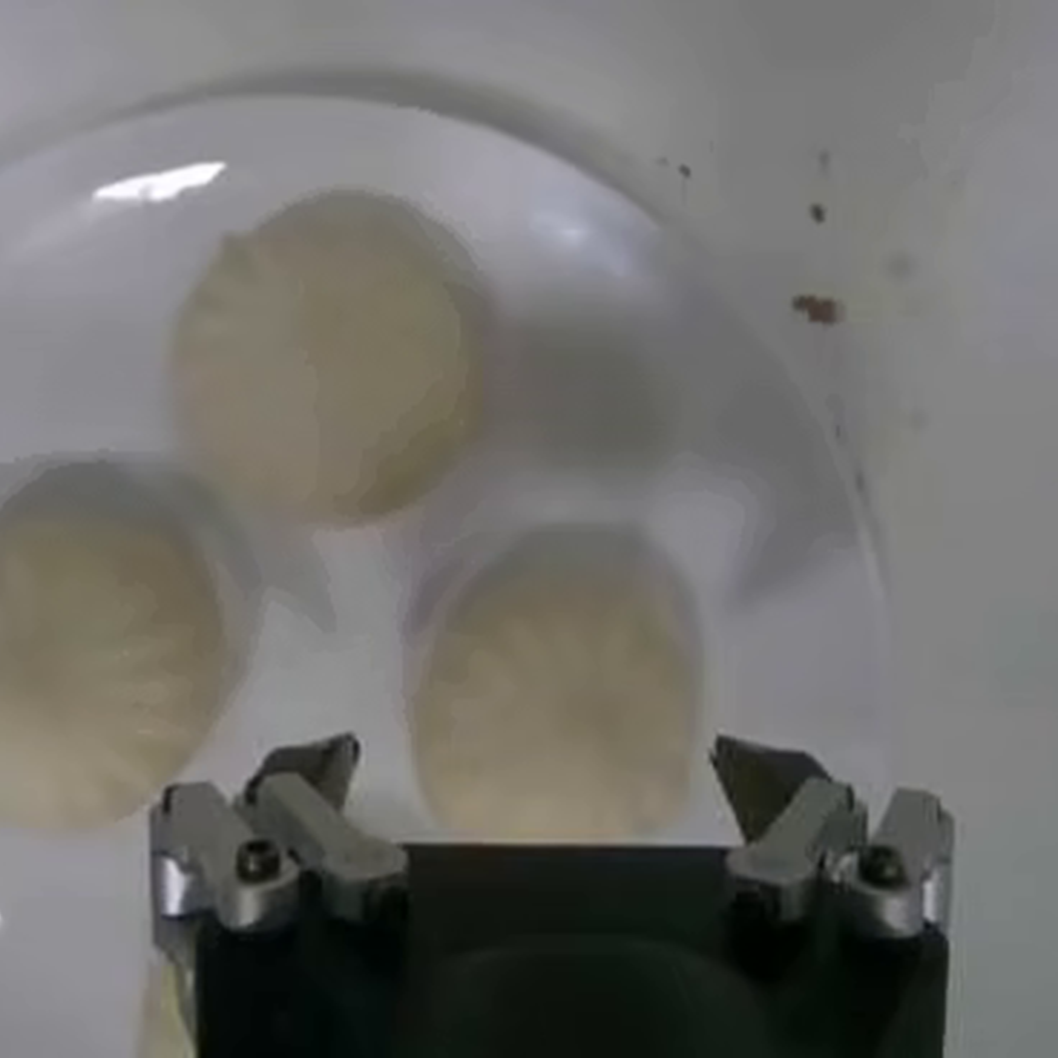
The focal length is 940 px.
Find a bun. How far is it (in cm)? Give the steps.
Location: (556, 682)
Endpoints: (412, 704), (694, 704)
Span in pixels = 694 - 412 = 282 px
Real span: about 7.9 cm
Distance = focal length * real span / span in pixels = 940 * 7.9 / 282 = 26.3 cm
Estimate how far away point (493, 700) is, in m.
0.257
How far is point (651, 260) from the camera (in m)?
0.260
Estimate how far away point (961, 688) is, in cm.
28.8
